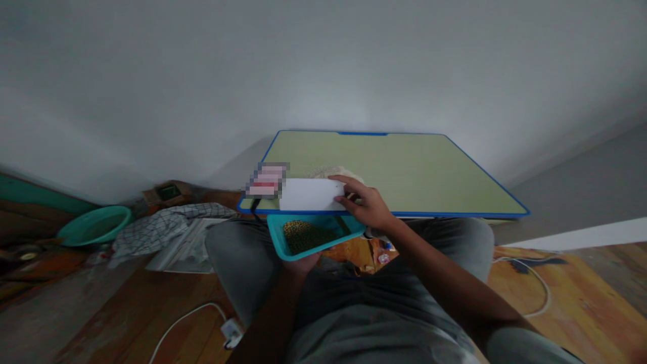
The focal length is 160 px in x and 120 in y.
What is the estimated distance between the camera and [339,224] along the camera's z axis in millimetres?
430

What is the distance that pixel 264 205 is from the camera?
1.109 ft

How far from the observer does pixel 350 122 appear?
24.50 inches

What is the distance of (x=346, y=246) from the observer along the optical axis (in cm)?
91.8

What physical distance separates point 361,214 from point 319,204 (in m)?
0.090

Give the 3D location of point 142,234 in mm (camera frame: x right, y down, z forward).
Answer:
(-957, 351, 815)

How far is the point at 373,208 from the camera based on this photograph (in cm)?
27.1

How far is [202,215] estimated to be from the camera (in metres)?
0.921

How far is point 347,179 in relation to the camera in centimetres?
28.4

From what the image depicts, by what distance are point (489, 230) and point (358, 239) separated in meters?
0.630

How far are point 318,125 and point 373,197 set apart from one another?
518 millimetres

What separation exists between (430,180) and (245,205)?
1.698 ft

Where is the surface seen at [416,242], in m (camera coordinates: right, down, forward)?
(0.144, 0.133, 0.265)

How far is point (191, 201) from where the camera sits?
1.035 meters

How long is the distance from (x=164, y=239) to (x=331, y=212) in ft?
3.288

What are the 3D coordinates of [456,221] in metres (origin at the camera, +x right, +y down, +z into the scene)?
(0.376, 0.151, 0.474)

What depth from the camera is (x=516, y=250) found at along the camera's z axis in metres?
0.873
